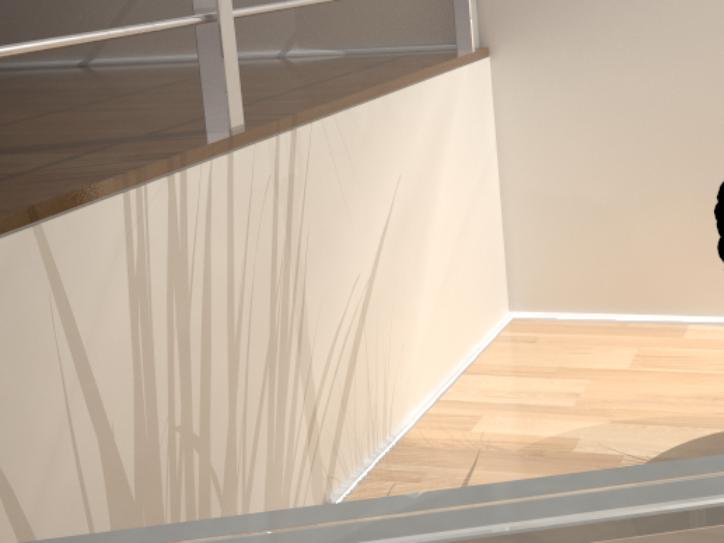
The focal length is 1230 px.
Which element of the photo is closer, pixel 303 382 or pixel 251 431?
pixel 251 431

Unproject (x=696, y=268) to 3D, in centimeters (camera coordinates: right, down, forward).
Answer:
(52, 0, 190)

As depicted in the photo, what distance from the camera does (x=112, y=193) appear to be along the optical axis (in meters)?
1.07

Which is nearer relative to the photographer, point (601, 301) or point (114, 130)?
point (114, 130)

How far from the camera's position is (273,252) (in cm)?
132

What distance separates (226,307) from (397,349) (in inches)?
17.1

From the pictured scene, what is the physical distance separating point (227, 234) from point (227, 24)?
0.21m

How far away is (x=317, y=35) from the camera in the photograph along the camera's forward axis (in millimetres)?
2055

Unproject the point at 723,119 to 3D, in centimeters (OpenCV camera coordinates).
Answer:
(55, -23, 181)

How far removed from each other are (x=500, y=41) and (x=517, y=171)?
214 mm

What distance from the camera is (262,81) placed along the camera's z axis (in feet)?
5.60

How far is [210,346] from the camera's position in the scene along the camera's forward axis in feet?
3.98

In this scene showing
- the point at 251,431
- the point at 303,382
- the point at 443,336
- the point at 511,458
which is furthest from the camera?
the point at 443,336

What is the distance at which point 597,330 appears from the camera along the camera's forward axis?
1938mm

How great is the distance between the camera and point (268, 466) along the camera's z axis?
1.32 meters

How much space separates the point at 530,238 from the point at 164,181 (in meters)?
0.98

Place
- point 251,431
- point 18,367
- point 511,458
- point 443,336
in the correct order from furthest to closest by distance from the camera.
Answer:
point 443,336
point 511,458
point 251,431
point 18,367

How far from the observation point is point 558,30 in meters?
1.88

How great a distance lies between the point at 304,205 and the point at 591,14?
710 mm

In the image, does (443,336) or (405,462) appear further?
(443,336)

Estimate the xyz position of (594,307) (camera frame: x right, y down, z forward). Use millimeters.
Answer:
(375, 59, 1985)

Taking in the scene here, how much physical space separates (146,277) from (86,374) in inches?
4.2

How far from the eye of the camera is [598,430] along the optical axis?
5.16 ft
